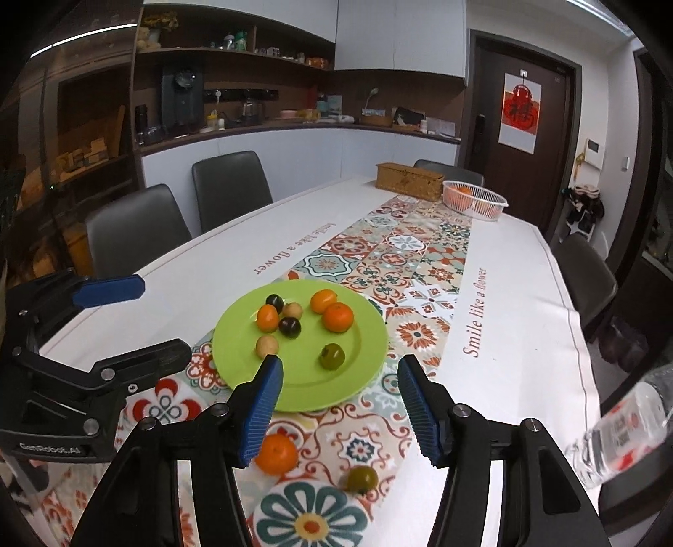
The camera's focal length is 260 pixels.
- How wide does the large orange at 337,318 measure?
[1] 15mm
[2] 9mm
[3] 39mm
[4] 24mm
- [3]
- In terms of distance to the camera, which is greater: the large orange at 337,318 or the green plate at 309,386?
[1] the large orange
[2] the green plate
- [1]
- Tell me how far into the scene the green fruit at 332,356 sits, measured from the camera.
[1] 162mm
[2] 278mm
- [2]
